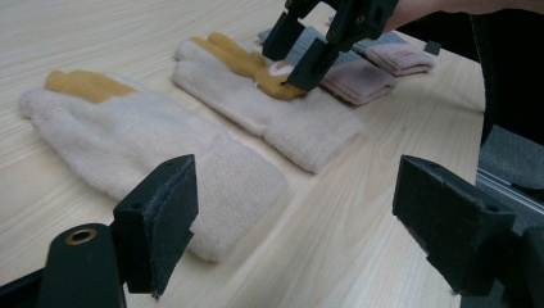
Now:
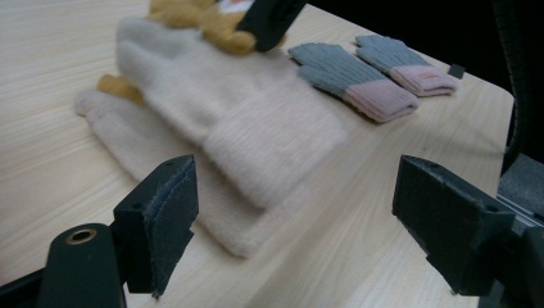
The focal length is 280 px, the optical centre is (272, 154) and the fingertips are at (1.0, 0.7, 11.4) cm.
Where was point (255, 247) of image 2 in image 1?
[226, 250]
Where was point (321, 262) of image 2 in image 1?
[300, 258]
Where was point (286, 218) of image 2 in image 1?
[259, 215]
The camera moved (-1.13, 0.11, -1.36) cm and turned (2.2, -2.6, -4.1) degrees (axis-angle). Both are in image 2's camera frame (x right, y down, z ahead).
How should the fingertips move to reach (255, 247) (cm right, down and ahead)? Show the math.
Match in image 1: (226, 250)
Lens distortion: small
With the camera's turn undone = (226, 250) rotated by (-2.2, 2.6, 4.1) degrees = (231, 258)
Shift in x = 231 - 255 = -24 px
Pixels from centre = 231 - 272 = -41 px
Depth = (focal length * move right - pixels from centre * move ahead) / shift = (280 * (-1.13) - (-41) * (-1.36)) / (-24) = (-316.4 - 55.76) / (-24) = -372.16 / (-24) = 15.5 cm
Right of the camera = (x - centre x) * depth / focal length = (255 - 272) * 15.5 / 280 = -0.9 cm
Down from the camera = (y - centre y) * depth / focal length = (247 - 154) * 15.5 / 280 = 5.1 cm
Offset = (right, down, depth) - fingertips = (-0.9, 5.1, 15.5) - (1.0, 0.7, 11.4) = (-1.9, 4.4, 4.1) cm
Between the fingers? no
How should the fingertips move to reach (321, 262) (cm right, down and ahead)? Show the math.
Match in image 1: (300, 258)
Lens distortion: small
With the camera's turn undone = (300, 258) rotated by (-2.2, 2.6, 4.1) degrees = (305, 273)
Shift in x = 305 - 321 = -16 px
Pixels from centre = 305 - 272 = 33 px
Depth = (focal length * move right - pixels from centre * move ahead) / shift = (280 * (-1.13) - 33 * (-1.36)) / (-16) = (-316.4 - (-44.88)) / (-16) = -271.52 / (-16) = 17.0 cm
Right of the camera = (x - centre x) * depth / focal length = (321 - 272) * 17.0 / 280 = 3.0 cm
Down from the camera = (y - centre y) * depth / focal length = (262 - 154) * 17.0 / 280 = 6.6 cm
Offset = (right, down, depth) - fingertips = (3.0, 6.6, 17.0) - (1.0, 0.7, 11.4) = (2.0, 5.9, 5.6) cm
Between the fingers? no
